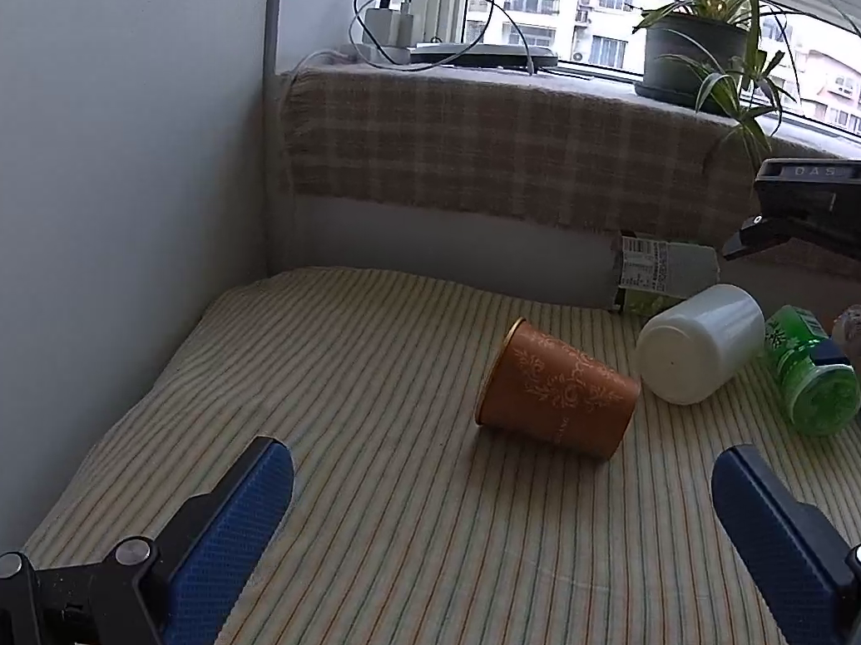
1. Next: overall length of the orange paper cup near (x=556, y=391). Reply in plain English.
It comes to about 8.4 cm.
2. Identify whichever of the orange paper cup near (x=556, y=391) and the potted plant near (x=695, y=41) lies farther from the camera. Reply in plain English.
The potted plant is the more distant one.
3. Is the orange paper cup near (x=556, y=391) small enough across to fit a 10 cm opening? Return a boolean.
true
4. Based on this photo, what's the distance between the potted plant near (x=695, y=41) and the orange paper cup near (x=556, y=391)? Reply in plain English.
That's roughly 44.4 cm.
